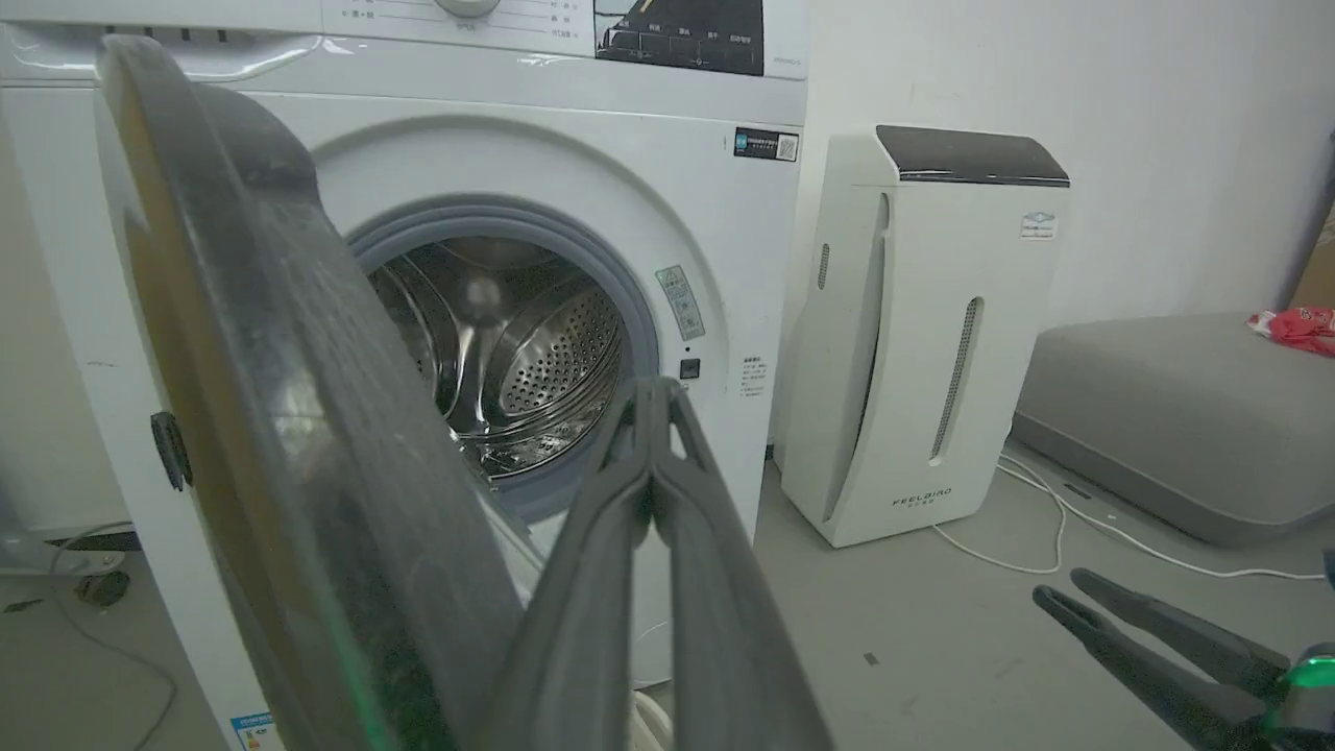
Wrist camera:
Prompt: Could you tell me how long the white appliance at <943, 199> is in the real world, in m?
Response: Roughly 0.743 meters at its longest.

Prompt: Measure the width of the white appliance at <943, 199> from the image. I need it in m.
Response: 0.418 meters, roughly.

Prompt: Depth of the white appliance at <943, 199> from the viewer, in m?
Response: It's 0.725 meters away.

